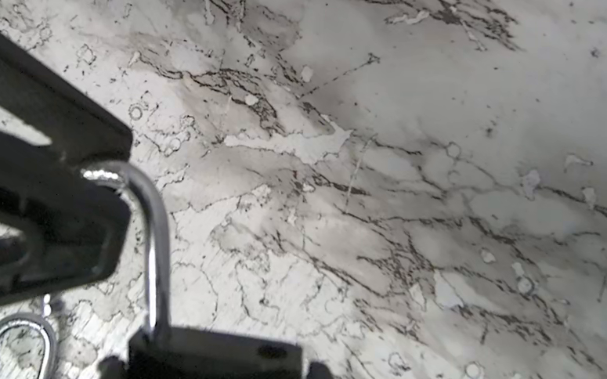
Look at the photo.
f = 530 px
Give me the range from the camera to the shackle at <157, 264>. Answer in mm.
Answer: Depth: 99 millimetres.
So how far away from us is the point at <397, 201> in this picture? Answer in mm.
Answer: It's roughly 202 millimetres from the lens.
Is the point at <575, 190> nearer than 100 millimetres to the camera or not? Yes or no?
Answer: No.
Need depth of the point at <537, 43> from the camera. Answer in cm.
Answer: I'd estimate 19.9 centimetres.
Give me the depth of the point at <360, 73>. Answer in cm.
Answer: The camera is 20.2 centimetres from the point at <360, 73>.
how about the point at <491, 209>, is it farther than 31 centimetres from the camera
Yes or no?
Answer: No.
